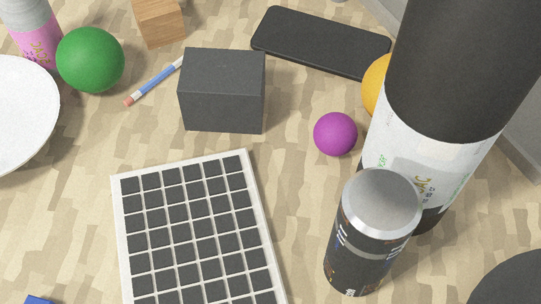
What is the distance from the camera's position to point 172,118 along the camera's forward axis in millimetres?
534

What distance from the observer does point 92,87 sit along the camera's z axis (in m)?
0.52

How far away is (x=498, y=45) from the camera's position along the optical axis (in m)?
0.27

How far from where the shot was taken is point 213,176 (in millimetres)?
483

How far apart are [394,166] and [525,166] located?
0.19 meters

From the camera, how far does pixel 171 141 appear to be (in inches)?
20.46

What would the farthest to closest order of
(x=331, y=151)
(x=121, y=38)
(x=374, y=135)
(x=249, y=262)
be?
(x=121, y=38), (x=331, y=151), (x=249, y=262), (x=374, y=135)

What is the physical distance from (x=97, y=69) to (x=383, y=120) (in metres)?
0.29

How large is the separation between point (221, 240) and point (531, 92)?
362 mm

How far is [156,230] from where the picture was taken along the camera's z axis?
452 millimetres

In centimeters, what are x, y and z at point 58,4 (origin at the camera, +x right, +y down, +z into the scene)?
(-25.1, -17.5, 61.9)

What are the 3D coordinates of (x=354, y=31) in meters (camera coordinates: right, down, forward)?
(0.095, -0.136, 0.590)

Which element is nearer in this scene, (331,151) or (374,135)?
(374,135)

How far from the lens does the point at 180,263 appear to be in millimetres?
438

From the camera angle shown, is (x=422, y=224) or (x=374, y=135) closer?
(x=374, y=135)

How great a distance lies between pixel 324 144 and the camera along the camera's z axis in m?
0.49

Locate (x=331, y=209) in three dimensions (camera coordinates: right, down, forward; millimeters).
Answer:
(57, 53, 482)

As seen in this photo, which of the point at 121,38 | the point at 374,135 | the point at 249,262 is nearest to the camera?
the point at 374,135

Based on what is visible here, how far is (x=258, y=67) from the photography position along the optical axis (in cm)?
48.7

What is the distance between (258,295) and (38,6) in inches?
13.23

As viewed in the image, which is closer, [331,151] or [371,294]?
[371,294]

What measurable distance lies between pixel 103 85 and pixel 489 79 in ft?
1.22

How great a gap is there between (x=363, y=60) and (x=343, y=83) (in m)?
0.03
